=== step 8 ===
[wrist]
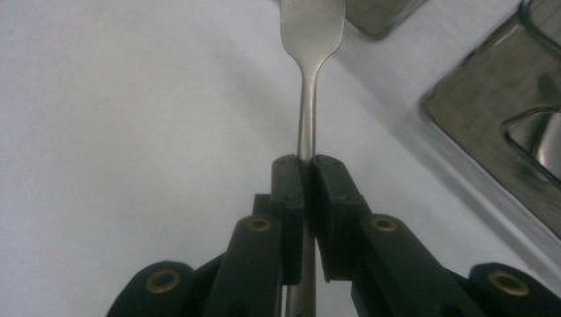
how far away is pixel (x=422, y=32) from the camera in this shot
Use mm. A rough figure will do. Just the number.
182
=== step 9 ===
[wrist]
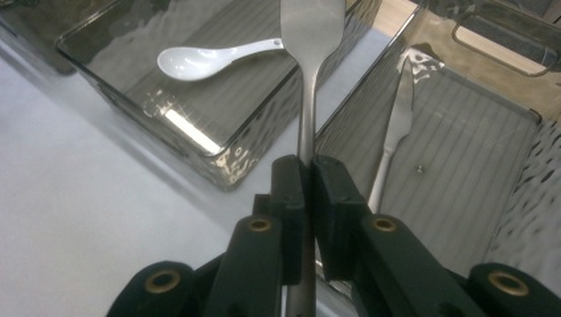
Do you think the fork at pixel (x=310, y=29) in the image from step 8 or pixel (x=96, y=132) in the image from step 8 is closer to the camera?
fork at pixel (x=310, y=29) in the image from step 8
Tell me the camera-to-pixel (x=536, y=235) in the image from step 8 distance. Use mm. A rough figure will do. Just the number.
155
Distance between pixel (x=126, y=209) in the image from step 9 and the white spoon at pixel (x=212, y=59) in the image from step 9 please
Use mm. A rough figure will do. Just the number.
156
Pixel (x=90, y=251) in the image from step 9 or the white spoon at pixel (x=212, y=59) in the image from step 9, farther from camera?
white spoon at pixel (x=212, y=59) in the image from step 9
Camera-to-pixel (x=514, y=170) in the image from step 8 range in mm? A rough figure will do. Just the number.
145
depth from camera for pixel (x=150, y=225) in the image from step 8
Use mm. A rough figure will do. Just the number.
154
